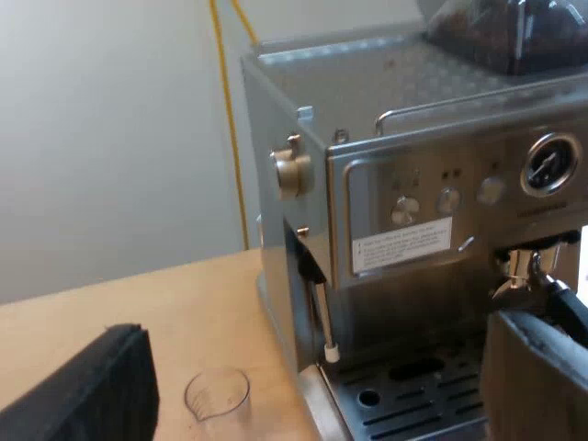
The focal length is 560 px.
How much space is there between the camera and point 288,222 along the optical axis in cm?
45.3

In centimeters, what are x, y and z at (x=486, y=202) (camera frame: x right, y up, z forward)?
(11.9, 2.1, 35.9)

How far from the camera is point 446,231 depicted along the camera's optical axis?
1.182 feet

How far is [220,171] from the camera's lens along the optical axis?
1248mm

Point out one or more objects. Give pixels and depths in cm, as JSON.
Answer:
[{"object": "table", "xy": [138, 294], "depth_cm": 74.8}, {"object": "espresso machine", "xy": [413, 184], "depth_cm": 33.4}]

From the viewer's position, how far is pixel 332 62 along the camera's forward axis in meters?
0.454

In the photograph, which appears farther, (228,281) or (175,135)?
(175,135)

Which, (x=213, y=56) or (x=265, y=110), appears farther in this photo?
(x=213, y=56)

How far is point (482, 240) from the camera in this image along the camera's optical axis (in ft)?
1.230

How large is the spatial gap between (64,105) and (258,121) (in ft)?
2.508

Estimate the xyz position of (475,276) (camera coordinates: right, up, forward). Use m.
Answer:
(0.171, -0.041, 0.549)

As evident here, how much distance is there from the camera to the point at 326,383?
0.516 meters

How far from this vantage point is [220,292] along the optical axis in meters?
0.739

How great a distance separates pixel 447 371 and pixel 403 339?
0.055m

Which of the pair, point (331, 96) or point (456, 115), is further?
point (331, 96)

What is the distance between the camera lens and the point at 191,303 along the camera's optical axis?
0.724 metres

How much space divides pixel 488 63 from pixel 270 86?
160 mm

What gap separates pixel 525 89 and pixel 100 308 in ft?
1.900
